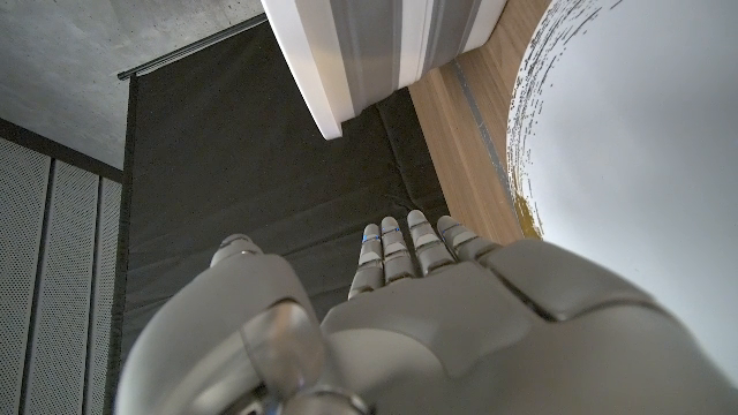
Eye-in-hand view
Point to a plate. Answer: x=627, y=161
Checking: how far is the surface at x=615, y=73 from my camera right now? Answer: roughly 6.3 in
From the camera, how far is the surface at x=74, y=183? Answer: roughly 48.2 in
